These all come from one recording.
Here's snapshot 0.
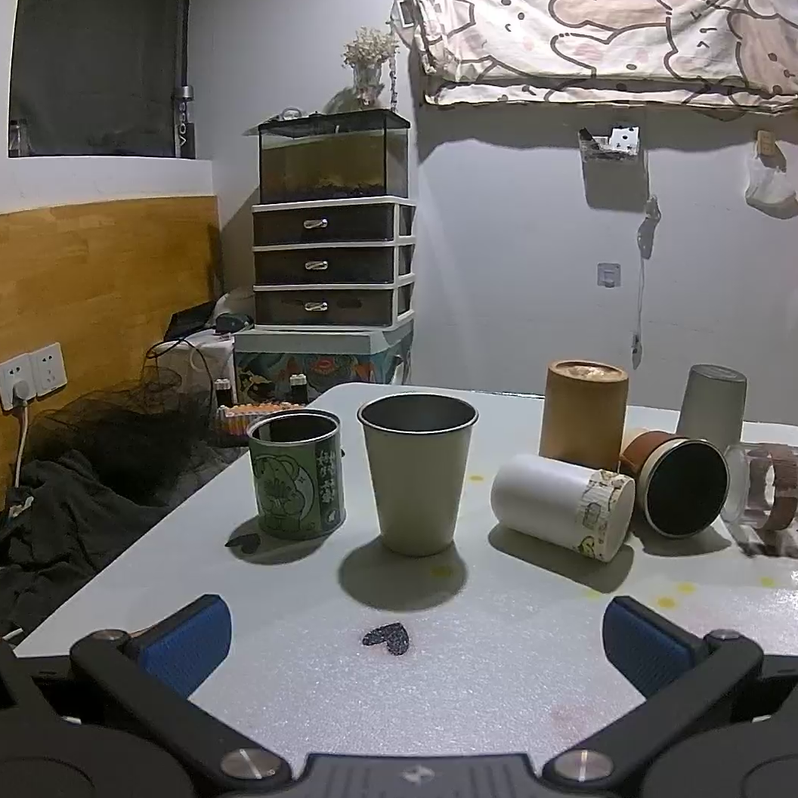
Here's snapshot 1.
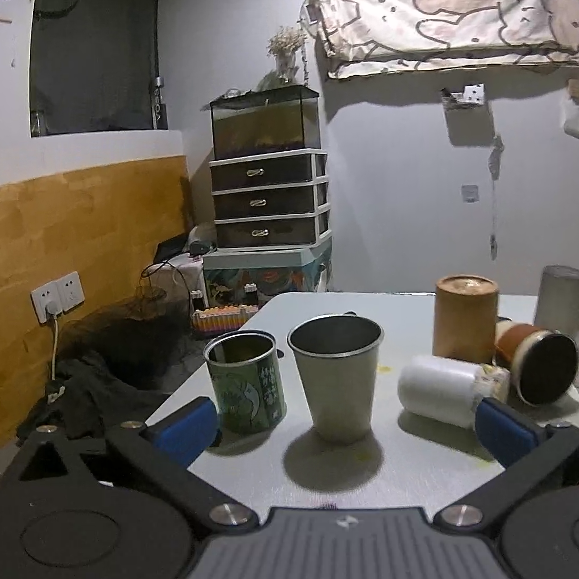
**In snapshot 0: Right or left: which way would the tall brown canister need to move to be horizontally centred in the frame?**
left

